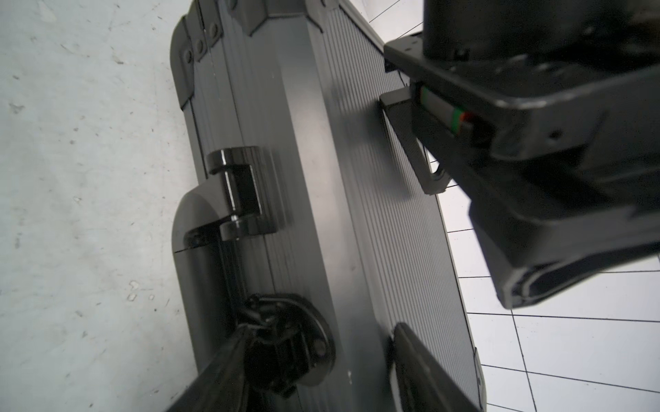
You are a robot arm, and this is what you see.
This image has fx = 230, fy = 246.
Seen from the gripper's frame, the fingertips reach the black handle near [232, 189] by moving four centimetres to the left, five centimetres up and two centimetres forward.
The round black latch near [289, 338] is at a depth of eight centimetres.
